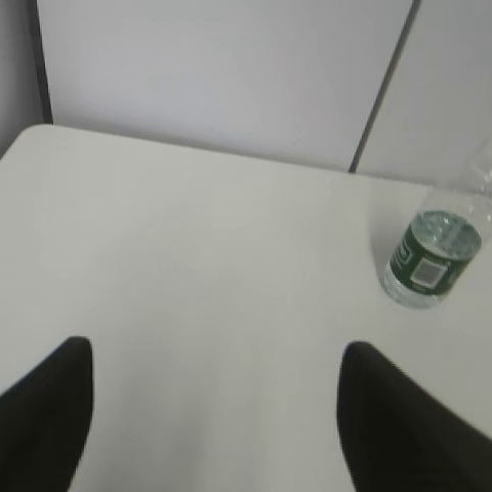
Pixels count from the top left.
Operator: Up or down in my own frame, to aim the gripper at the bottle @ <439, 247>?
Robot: Move the gripper down.
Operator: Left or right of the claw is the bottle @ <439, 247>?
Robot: Easy: right.
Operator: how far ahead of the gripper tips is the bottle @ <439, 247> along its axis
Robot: About 0.304 m along the axis.
